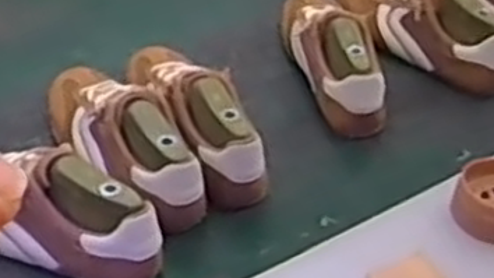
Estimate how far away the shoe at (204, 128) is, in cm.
94.7
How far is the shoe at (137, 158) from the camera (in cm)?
91.3
